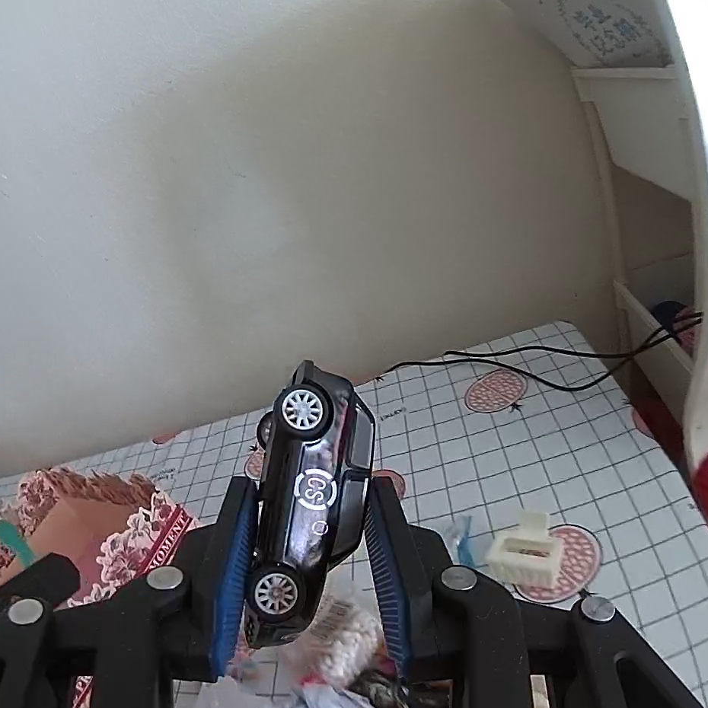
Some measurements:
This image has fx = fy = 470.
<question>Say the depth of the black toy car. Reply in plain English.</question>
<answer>From the viewpoint of this photo, the black toy car is 110 mm away.</answer>
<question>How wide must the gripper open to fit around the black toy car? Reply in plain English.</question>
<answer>The black toy car measures 25 mm across.</answer>
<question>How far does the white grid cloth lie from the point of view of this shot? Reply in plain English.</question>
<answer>From where the picture was taken, the white grid cloth is about 356 mm away.</answer>
